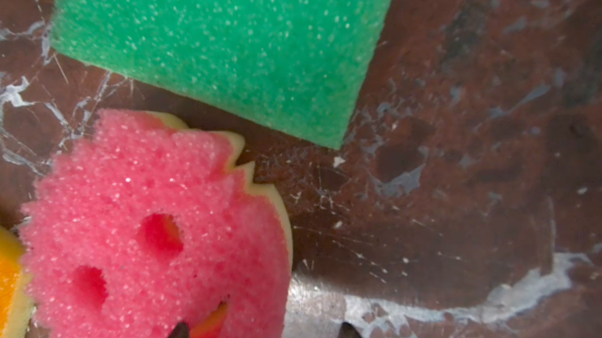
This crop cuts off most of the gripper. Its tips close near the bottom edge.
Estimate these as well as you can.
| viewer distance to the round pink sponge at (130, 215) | 9 cm |
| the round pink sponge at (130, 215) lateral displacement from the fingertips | 4 cm left |
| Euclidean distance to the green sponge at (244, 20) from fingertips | 10 cm |
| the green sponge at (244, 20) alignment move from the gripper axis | 1 cm left / 9 cm up |
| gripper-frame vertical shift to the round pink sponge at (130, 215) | 4 cm up |
